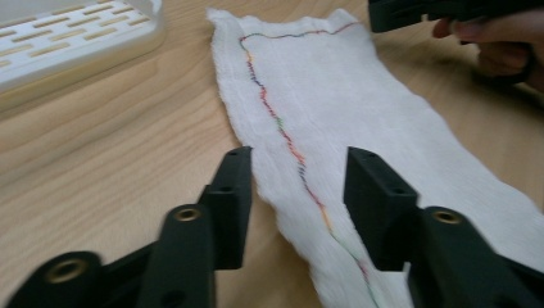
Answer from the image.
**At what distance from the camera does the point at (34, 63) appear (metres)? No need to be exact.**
0.15 metres.

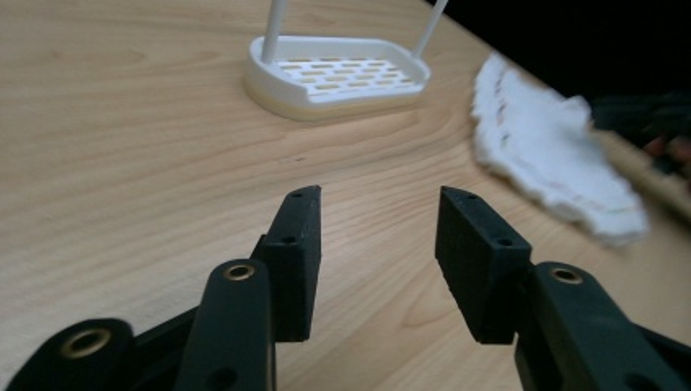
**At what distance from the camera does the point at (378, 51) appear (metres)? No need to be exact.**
0.32 metres.

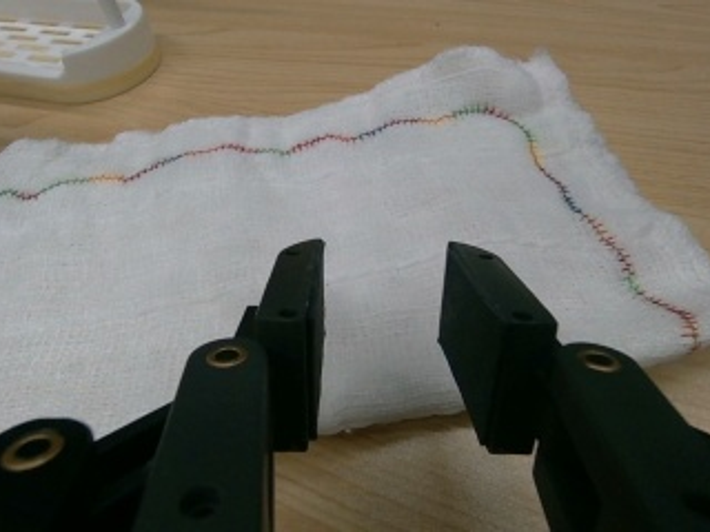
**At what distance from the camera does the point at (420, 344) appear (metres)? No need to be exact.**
0.13 metres.

